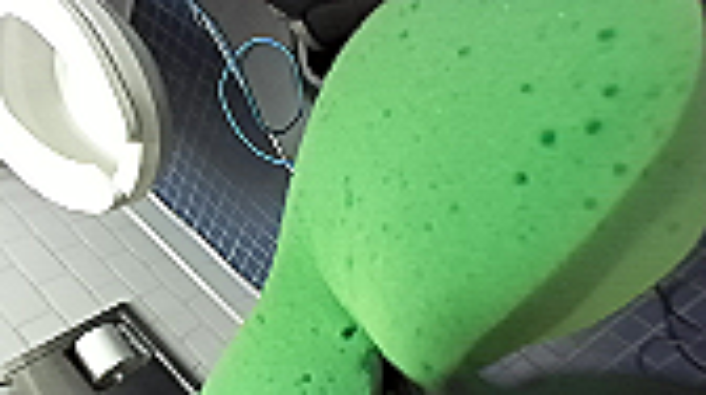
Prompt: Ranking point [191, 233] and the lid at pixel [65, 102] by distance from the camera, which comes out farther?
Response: point [191, 233]

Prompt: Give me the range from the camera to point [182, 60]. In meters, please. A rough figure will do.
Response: 0.99 meters

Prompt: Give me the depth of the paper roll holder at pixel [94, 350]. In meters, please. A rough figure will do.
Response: 0.76 meters

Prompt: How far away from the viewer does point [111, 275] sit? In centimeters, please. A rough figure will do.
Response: 92 centimeters

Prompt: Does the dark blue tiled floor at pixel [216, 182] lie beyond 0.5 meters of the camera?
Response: yes

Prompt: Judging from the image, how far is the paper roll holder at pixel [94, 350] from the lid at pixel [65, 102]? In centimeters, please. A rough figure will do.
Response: 52 centimeters

